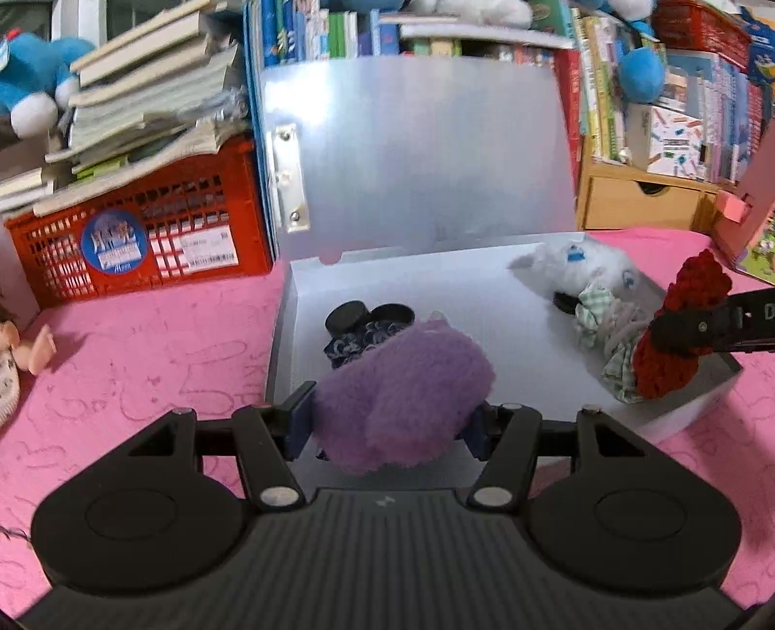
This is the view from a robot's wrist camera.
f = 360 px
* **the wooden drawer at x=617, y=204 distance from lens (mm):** 384
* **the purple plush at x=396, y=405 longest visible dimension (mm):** 69
